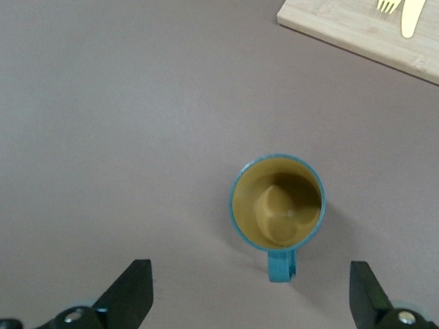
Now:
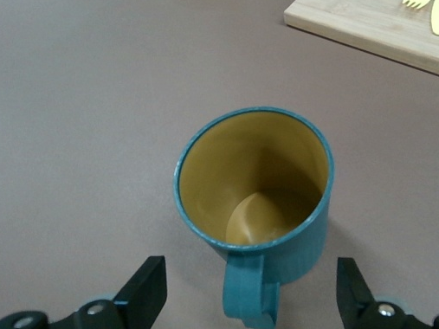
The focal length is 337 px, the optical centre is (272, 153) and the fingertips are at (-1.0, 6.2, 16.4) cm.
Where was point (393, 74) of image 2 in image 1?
[370, 73]
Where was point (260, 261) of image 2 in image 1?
[287, 254]
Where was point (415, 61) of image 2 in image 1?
[387, 62]
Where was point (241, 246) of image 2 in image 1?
[276, 250]
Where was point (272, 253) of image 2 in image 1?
[295, 249]
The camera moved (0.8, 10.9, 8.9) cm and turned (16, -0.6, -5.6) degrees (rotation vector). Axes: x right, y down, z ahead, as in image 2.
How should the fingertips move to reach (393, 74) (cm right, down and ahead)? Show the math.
In image 1: (370, 73)
Lens distortion: small
With the camera's turn undone = (370, 73) rotated by (-16, 0.6, 5.6) degrees = (374, 178)
Parallax in y = 178 - 74 = 104 px
Pixels from centre = 178 - 153 = 25 px
Depth = (focal length * move down - pixels from centre * move ahead) / parallax = (337 * 10.9 - 25 * 8.9) / 104 = (3673.3 - 222.5) / 104 = 3450.8 / 104 = 33.2 cm
Right of the camera: about 12.1 cm
Down from the camera: about -7.8 cm
From the fingertips = (right, down, depth) - fingertips = (12.1, -7.8, 33.2) - (-1.0, 6.2, 16.4) = (13.1, -14.0, 16.8) cm
Between the fingers? no
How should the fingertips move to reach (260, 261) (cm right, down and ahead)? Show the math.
In image 1: (287, 254)
Lens distortion: small
With the camera's turn undone = (287, 254) rotated by (-16, 0.6, 5.6) degrees = (277, 371)
Parallax in y = 371 - 261 = 110 px
Pixels from centre = 371 - 153 = 218 px
Depth = (focal length * move down - pixels from centre * move ahead) / parallax = (337 * 10.9 - 218 * 8.9) / 110 = (3673.3 - 1940.2) / 110 = 1733.1 / 110 = 15.8 cm
Right of the camera = (x - centre x) * depth / focal length = (260 - 272) * 15.8 / 337 = -0.6 cm
Down from the camera = (y - centre y) * depth / focal length = (261 - 153) * 15.8 / 337 = 5.1 cm
From the fingertips = (right, down, depth) - fingertips = (-0.6, 5.1, 15.8) - (-1.0, 6.2, 16.4) = (0.4, -1.1, -0.6) cm
Between the fingers? maybe
